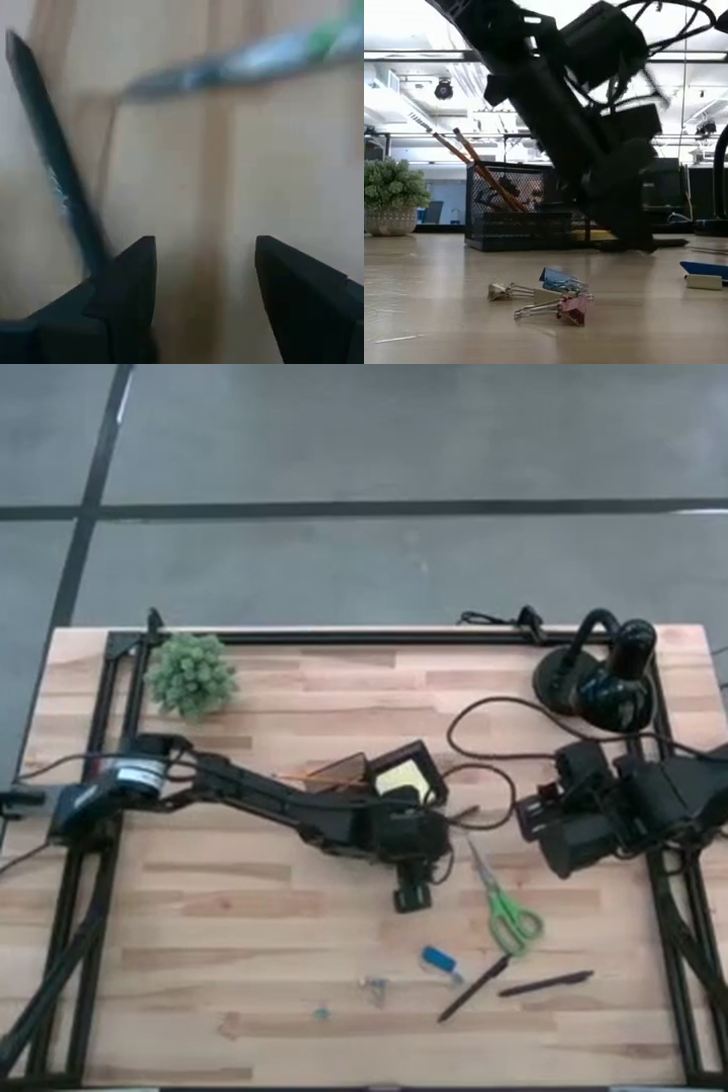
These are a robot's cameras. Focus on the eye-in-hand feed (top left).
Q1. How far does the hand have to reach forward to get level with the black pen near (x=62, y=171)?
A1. Roughly 0.7 inches.

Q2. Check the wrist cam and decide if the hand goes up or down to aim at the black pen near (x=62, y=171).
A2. Up.

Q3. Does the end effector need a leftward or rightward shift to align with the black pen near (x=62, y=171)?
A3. Left.

